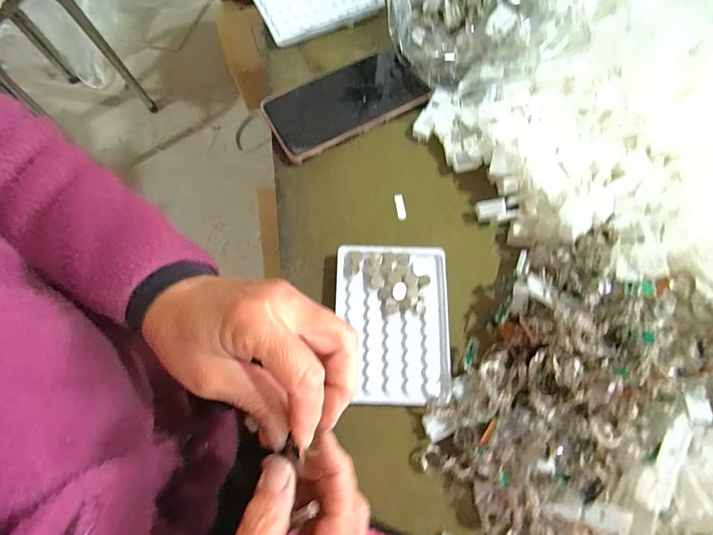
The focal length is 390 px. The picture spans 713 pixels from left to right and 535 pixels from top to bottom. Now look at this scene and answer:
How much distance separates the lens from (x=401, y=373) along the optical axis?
0.319 m

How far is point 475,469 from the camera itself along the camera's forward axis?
30.1cm

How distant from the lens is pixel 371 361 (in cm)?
32.0

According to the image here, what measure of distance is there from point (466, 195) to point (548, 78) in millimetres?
125

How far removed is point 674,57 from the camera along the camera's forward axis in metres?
0.323

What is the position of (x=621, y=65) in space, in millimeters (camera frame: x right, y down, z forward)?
(224, -171, 330)

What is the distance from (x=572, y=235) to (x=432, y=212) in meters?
0.122

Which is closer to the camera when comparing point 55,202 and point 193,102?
point 55,202

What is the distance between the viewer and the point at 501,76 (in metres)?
0.382

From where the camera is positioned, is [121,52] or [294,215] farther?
[121,52]

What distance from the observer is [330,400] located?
23.3cm

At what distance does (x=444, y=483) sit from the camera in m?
0.308

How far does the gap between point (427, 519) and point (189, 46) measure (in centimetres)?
149.1

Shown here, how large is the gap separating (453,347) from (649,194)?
8.30 inches

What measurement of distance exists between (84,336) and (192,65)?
4.291ft

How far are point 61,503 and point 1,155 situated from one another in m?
0.209

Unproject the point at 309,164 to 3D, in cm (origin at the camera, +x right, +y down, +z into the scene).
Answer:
(-4.7, -10.2, 38.5)

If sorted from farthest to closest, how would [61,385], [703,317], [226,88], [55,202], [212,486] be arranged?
[226,88] > [212,486] > [703,317] > [55,202] > [61,385]

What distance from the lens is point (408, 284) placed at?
0.333 metres

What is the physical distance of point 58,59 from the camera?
1229 mm

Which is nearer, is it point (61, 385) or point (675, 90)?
point (61, 385)

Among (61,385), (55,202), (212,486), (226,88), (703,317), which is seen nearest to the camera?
(61,385)

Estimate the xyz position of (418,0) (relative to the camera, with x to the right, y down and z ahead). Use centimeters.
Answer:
(6.1, -26.0, 38.0)
